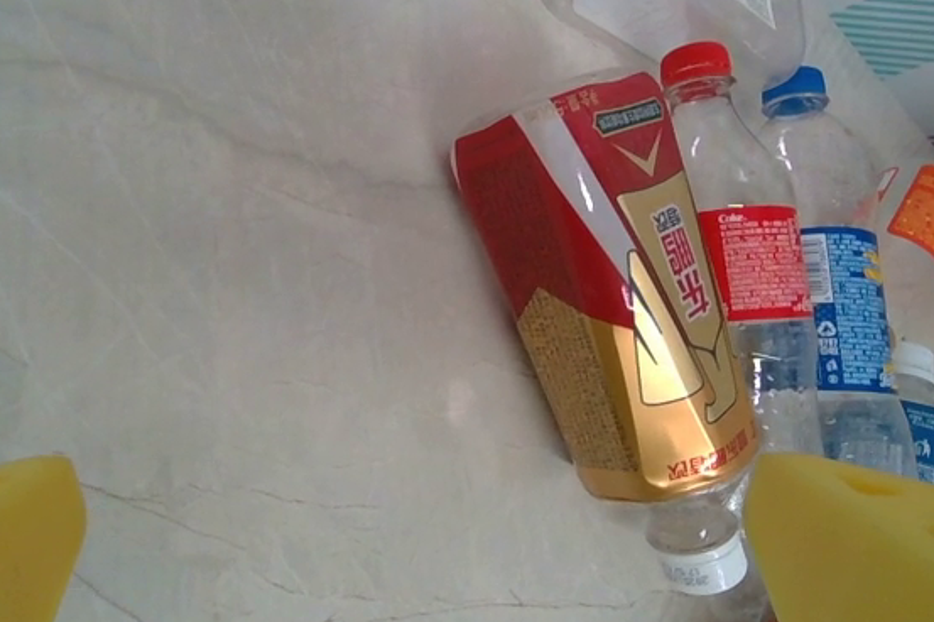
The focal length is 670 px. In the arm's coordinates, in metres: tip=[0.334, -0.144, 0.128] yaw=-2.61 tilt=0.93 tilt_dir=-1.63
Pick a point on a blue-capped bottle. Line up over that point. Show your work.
Blue-capped bottle: pixel (865, 425)
Going straight down, the gripper lands at: (169, 461)
Gap right in the image ≈ 0.281 m
Gap up in the image ≈ 0.006 m
Image right, in the arm's axes = (cos(yaw), sin(yaw)) = (cos(-2.61), sin(-2.61)) = (-0.862, -0.507)
Image up, in the arm's axes = (-sin(yaw), cos(yaw)) = (0.507, -0.862)
Move = gap right × image right + gap up × image up = 0.281 × (-0.862, -0.507) + 0.006 × (0.507, -0.862) = (-0.239, -0.148) m
Goal = tip + move = (0.334, -0.144) + (-0.239, -0.148) = (0.095, -0.292) m
Distance to move = √((-0.239)² + (-0.148)²) = 0.281 m
Lined up to begin with (within 0.02 m)? 0.281 ≥ 0.02, so no
